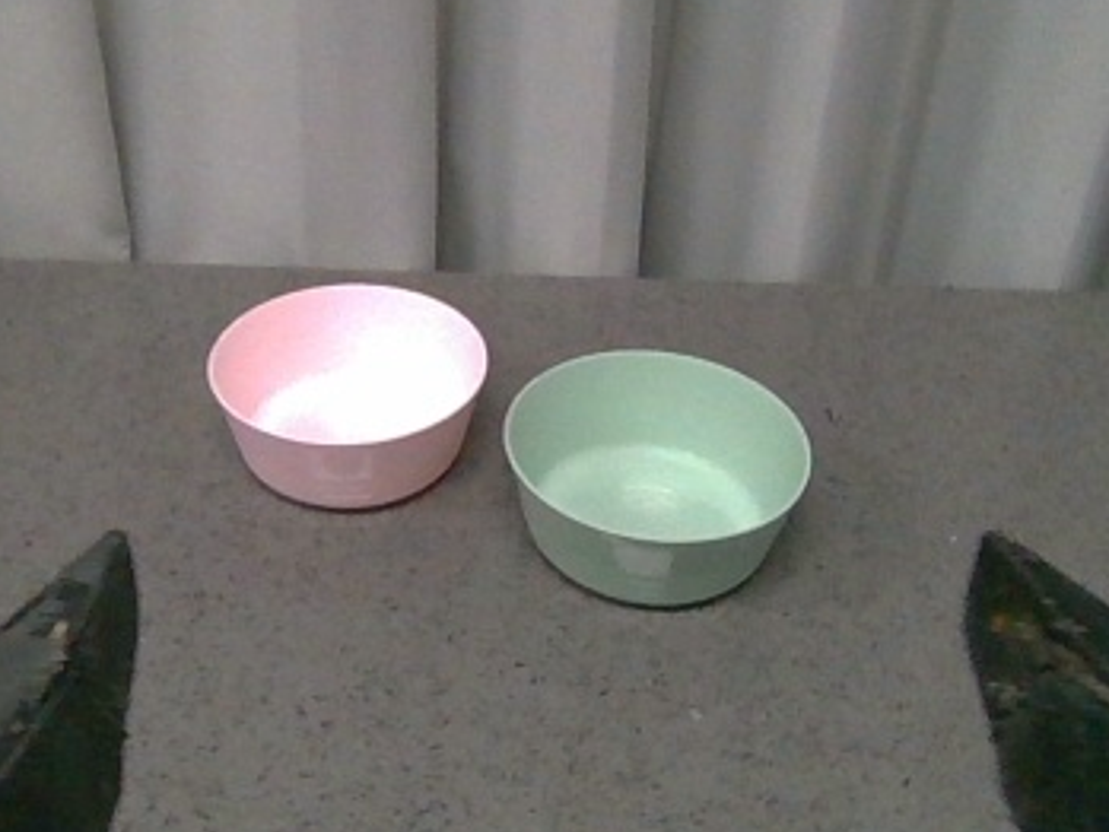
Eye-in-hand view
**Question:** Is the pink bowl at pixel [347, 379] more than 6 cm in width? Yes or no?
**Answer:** Yes.

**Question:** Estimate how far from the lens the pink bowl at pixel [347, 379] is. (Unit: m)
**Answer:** 0.598

